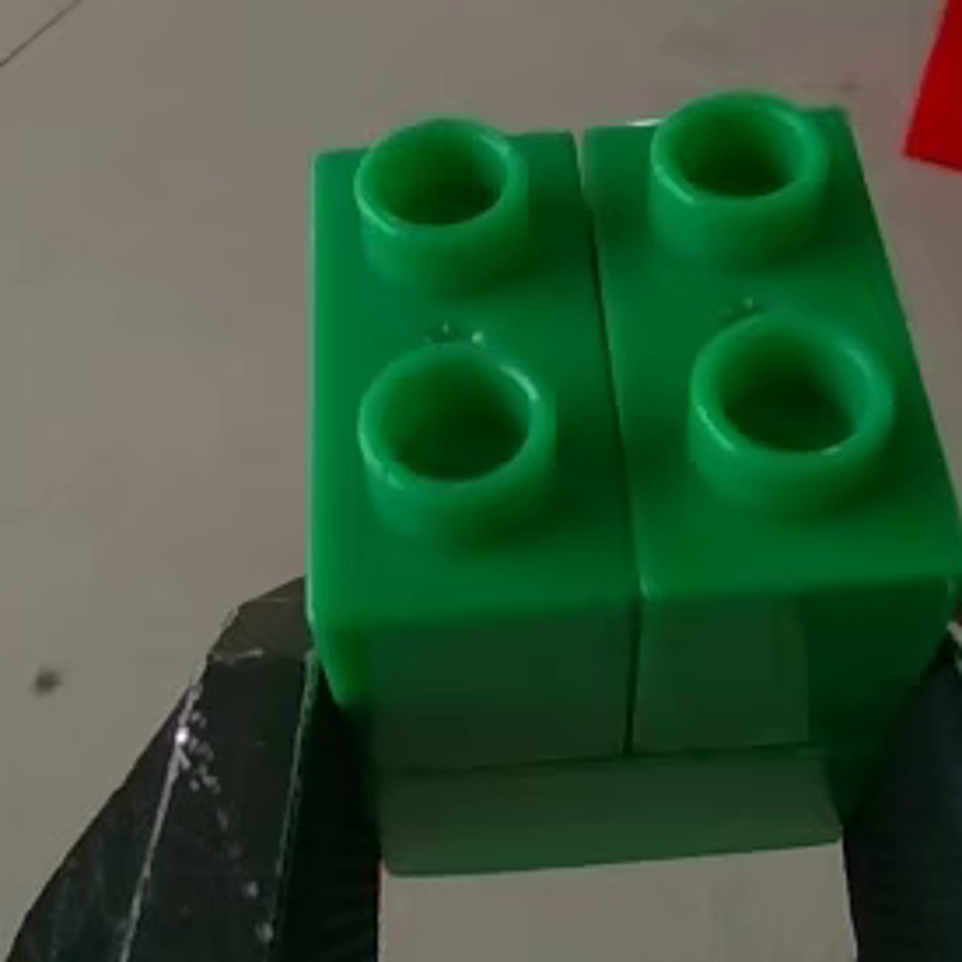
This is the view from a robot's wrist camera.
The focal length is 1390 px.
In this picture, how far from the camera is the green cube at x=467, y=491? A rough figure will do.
About 0.07 m
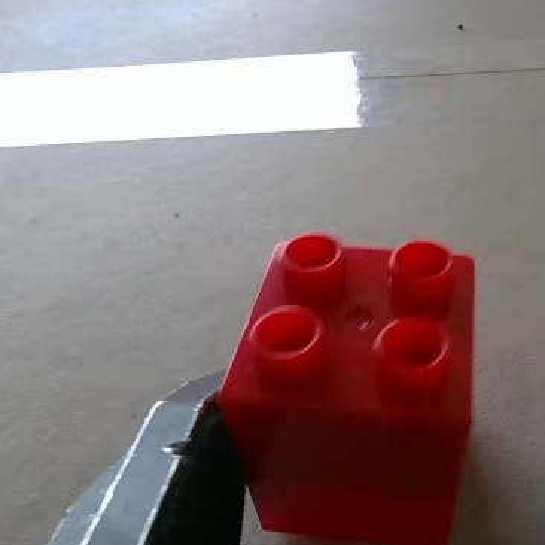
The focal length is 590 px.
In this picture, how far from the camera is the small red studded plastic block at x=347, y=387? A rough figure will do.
About 0.08 m
